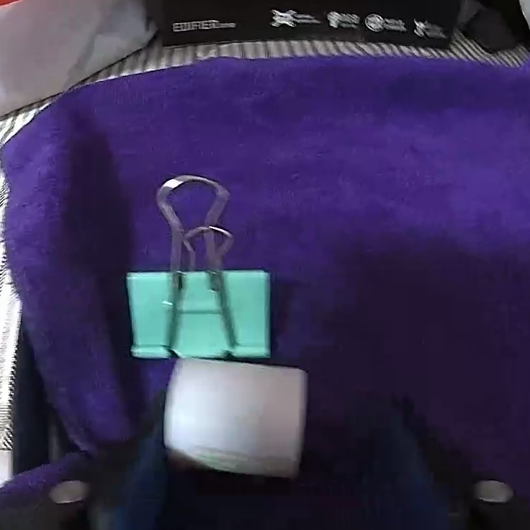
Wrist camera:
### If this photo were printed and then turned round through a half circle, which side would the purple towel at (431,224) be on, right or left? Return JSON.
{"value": "left"}

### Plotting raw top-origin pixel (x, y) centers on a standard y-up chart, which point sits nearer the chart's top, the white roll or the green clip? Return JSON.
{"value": "the white roll"}

